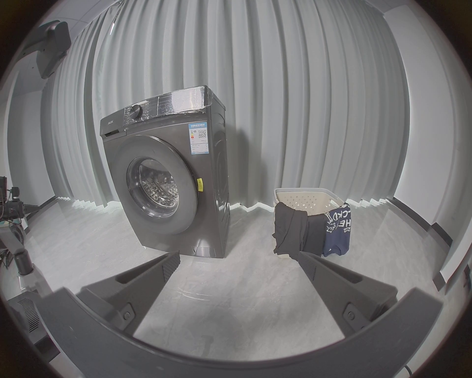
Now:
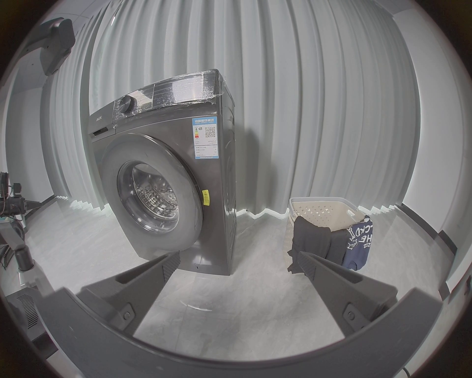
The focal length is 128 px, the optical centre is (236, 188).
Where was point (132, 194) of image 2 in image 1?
[137, 186]
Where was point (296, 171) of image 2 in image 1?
[284, 167]
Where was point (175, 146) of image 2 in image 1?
[176, 145]
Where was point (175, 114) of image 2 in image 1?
[175, 120]
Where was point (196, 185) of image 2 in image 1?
[192, 175]
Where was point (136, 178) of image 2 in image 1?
[142, 172]
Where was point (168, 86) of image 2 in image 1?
[169, 98]
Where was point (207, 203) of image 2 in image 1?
[201, 189]
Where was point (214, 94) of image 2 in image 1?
[204, 106]
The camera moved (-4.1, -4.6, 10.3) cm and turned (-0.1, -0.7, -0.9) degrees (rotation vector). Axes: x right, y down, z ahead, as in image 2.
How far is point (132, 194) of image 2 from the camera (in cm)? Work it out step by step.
Match in image 1: (137, 186)
Lens distortion: too large to triangulate
Depth by eye ≈ 46.6 cm
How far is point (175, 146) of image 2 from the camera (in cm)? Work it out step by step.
Match in image 1: (176, 145)
Lens distortion: too large to triangulate
Depth by eye ≈ 32.9 cm
